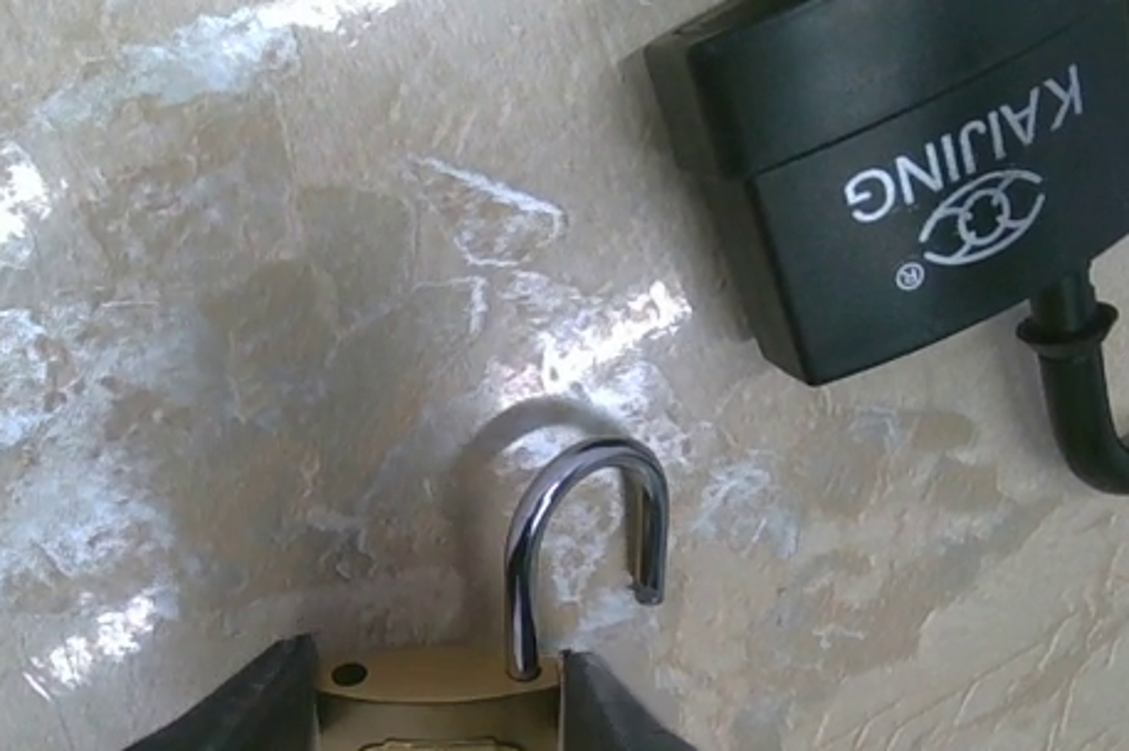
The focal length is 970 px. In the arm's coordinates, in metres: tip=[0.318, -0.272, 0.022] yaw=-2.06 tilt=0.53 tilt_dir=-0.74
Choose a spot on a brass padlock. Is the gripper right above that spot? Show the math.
Brass padlock: pixel (436, 737)
Spot straight below the gripper: (434, 663)
Offset right in the image ≈ -0.001 m
Offset up in the image ≈ -0.007 m
Image right, in the arm's axes = (cos(yaw), sin(yaw)) = (cos(-2.06), sin(-2.06)) = (-0.470, -0.883)
Image up, in the arm's axes = (-sin(yaw), cos(yaw)) = (0.883, -0.470)
Move = offset right × image right + offset up × image up = -0.001 × (-0.470, -0.883) + (-0.007) × (0.883, -0.470) = (-0.006, 0.004) m
Target = tip + move = (0.318, -0.272) + (-0.006, 0.004) = (0.312, -0.268) m
Length of the move = √((-0.006)² + 0.004²) = 0.007 m
Lined up (within 0.02 m)? 0.007 < 0.02, so yes
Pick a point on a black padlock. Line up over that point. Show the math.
Black padlock: pixel (907, 124)
Spot straight below the gripper: (434, 663)
Offset right in the image ≈ 0.055 m
Offset up in the image ≈ 0.077 m
Image right, in the arm's axes = (cos(yaw), sin(yaw)) = (cos(-2.06), sin(-2.06)) = (-0.470, -0.883)
Image up, in the arm's axes = (-sin(yaw), cos(yaw)) = (0.883, -0.470)
Move = offset right × image right + offset up × image up = 0.055 × (-0.470, -0.883) + 0.077 × (0.883, -0.470) = (0.042, -0.085) m
Target = tip + move = (0.318, -0.272) + (0.042, -0.085) = (0.360, -0.357) m
Length of the move = √(0.042² + (-0.085)²) = 0.095 m
Lined up before the move (within 0.02 m)? 0.095 ≥ 0.02, so no
